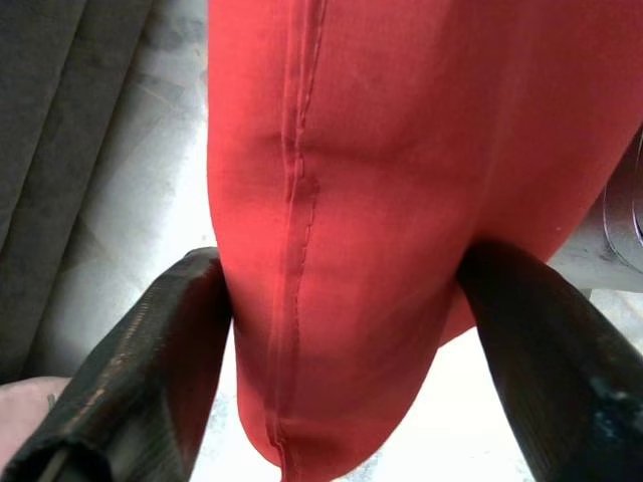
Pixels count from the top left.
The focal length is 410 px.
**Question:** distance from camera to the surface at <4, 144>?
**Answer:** 0.597m

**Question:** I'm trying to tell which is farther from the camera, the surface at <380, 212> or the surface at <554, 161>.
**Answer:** The surface at <554, 161>

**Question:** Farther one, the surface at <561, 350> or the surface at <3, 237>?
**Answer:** The surface at <3, 237>

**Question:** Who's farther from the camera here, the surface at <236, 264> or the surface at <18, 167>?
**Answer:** The surface at <18, 167>

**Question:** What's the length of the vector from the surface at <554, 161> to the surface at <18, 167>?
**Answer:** 0.755m

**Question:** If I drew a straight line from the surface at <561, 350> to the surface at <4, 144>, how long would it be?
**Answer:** 0.754m

